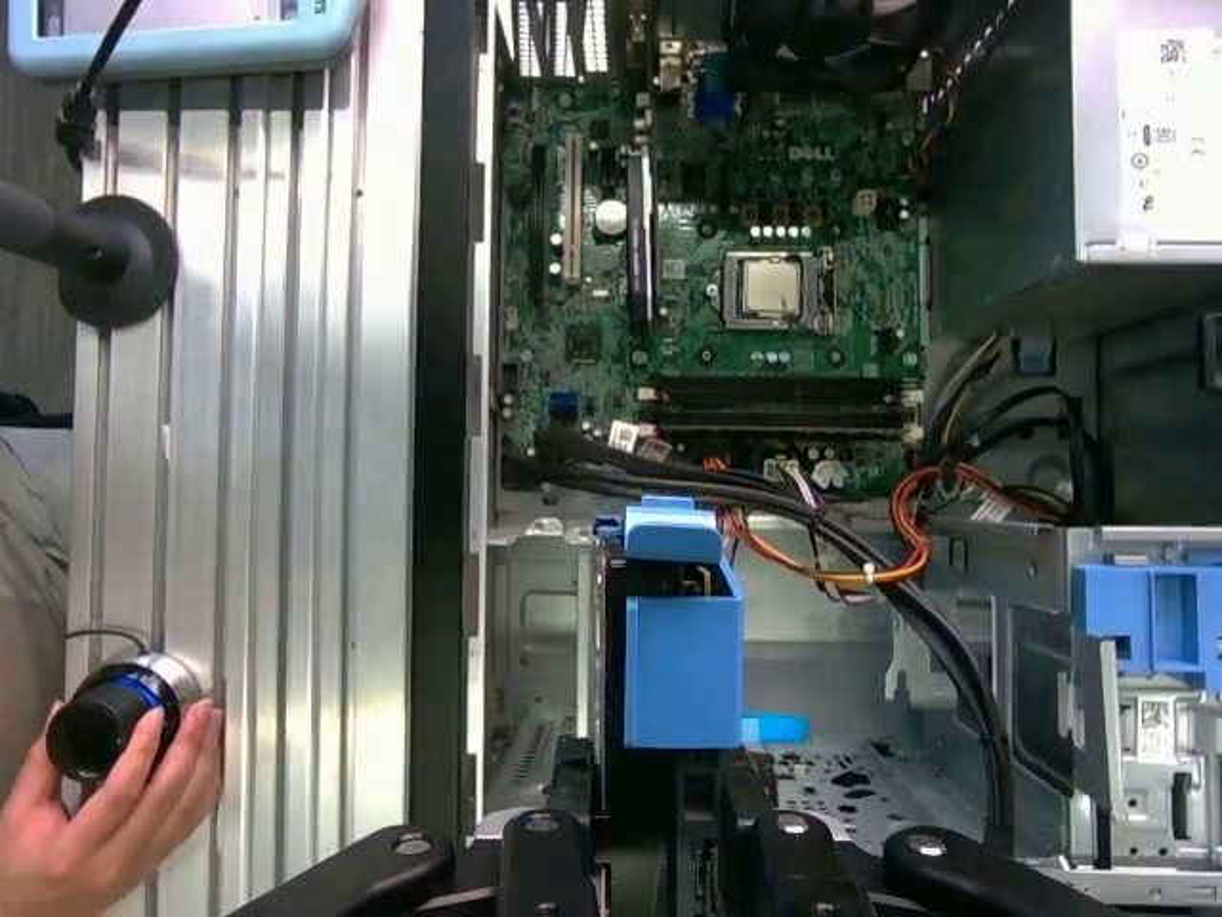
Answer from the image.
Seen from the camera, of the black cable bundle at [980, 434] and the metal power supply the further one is the black cable bundle.
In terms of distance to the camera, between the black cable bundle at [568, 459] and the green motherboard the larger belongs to the green motherboard.
